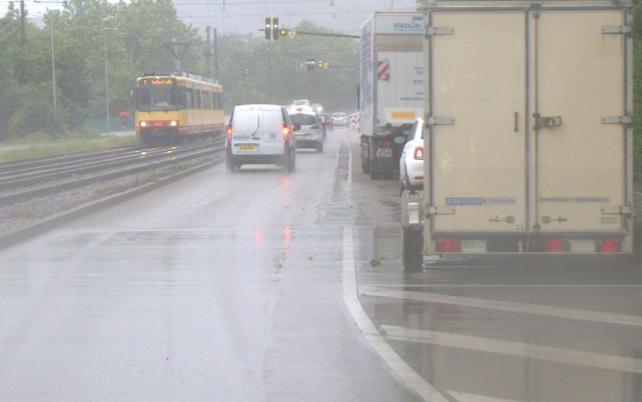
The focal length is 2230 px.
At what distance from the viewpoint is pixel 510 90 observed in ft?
67.3

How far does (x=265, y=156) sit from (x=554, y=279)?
39023mm

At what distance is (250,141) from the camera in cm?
5869

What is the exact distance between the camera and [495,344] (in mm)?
20580

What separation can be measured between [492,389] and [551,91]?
109 inches

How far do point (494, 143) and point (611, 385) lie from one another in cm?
244

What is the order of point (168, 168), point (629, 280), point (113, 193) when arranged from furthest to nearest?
point (168, 168) > point (113, 193) > point (629, 280)

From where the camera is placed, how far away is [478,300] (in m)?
20.7

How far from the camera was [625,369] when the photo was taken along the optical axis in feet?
67.4

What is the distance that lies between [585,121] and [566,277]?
4.92ft

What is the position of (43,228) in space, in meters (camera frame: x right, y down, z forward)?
(-3.45, 0.34, 27.62)

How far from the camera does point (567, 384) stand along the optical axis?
20571mm

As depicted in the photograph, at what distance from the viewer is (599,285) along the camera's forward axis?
1922 cm

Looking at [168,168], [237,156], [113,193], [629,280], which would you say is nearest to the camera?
[629,280]

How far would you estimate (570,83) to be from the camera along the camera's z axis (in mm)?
20478

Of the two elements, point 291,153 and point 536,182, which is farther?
point 291,153

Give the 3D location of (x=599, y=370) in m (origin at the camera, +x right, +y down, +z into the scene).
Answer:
(2.55, 1.54, 20.54)

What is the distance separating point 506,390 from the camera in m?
20.5

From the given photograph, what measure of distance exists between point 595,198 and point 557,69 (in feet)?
4.03

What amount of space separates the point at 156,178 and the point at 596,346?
81.0 ft

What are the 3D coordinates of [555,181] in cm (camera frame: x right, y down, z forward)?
(215, -18, 2058)

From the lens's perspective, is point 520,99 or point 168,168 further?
point 168,168

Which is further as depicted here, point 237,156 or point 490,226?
point 237,156
